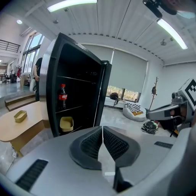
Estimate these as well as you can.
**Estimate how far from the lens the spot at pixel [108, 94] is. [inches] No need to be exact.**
104 in.

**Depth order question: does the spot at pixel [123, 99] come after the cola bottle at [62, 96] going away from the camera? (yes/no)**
Yes.

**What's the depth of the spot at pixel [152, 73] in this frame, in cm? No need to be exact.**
194 cm.

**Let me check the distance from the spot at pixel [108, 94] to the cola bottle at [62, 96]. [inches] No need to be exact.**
96 in.

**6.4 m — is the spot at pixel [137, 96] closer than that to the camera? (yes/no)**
Yes.

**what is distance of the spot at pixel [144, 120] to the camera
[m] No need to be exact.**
1.66 m.

